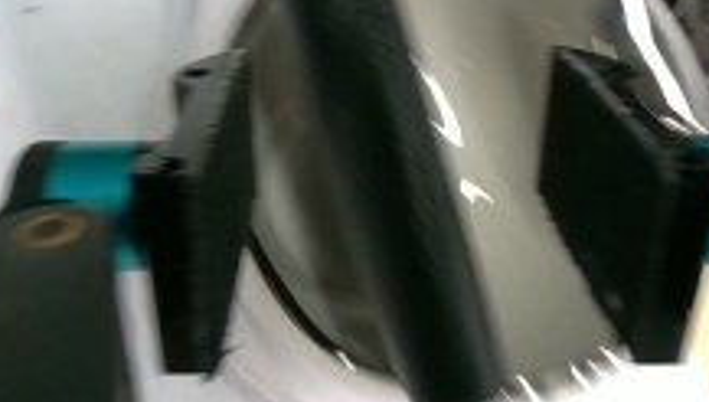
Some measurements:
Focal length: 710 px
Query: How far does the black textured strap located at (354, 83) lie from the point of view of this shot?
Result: Roughly 0.118 m.
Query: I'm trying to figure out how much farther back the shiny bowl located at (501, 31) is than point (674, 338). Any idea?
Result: Roughly 0.084 m.
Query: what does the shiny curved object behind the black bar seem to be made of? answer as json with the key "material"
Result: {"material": "metal"}
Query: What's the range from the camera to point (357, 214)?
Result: Roughly 0.120 m.
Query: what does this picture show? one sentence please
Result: a close-up of two black gripper jaws on either side of a long black bar or strap, with a shiny, rounded metallic-looking object behind it.
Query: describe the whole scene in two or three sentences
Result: two black gripper pads with teal parts sit at the left and right, and a dark bar-like object runs diagonally between them. behind it is a glossy, curved silvery object with bright reflections, and there's a pale surface around it. the image is a bit blurry.
